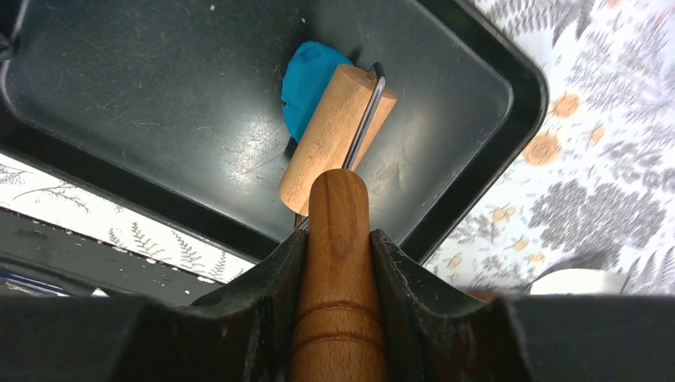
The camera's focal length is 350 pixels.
what depth is the point at (x=456, y=57) at
(Unit: m) Round it.
0.25
closest to cam between the point at (x=379, y=30) and the point at (x=507, y=285)?
point at (x=379, y=30)
What distance separates the point at (x=616, y=85) from the camera? (Unit: m) Round it.
0.28
Please tell me the depth of the point at (x=513, y=210) as seen from the camera. (Unit: m) Round it.
0.32
What's the camera depth reading for the point at (x=116, y=50)? (Unit: m) Round it.
0.22
